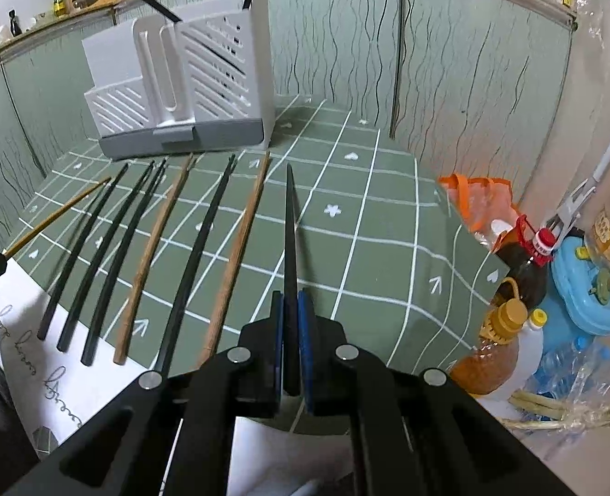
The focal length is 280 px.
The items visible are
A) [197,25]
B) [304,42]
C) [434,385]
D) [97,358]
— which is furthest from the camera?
[304,42]

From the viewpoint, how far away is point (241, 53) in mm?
222

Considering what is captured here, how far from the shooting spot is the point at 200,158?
306 millimetres

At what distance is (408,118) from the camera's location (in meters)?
0.613

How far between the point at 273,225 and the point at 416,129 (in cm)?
57.0

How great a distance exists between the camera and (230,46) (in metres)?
0.215

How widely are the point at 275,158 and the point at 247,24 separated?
14.9cm

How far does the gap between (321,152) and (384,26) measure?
444 mm

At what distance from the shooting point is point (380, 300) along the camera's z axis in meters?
0.184

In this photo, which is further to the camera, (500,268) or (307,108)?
(307,108)

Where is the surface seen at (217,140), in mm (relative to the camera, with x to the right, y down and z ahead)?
(-100, -123, 299)

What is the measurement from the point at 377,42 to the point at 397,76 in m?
0.093

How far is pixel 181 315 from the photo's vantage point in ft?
0.577

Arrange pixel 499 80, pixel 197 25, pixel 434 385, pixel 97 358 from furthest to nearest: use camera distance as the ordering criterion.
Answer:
pixel 499 80 → pixel 197 25 → pixel 97 358 → pixel 434 385

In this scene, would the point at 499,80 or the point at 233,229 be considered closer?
the point at 233,229

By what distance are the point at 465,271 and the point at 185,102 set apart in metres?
0.339

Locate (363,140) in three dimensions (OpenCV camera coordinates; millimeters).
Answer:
(74, -133, 330)

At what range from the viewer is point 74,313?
0.544 feet

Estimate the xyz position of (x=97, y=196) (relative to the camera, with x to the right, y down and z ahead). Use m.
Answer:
(-0.242, -0.057, 0.264)

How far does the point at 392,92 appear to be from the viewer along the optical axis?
1.923ft

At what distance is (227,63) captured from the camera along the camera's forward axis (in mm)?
231

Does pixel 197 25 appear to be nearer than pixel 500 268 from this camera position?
Yes

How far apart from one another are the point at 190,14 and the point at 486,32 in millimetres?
588
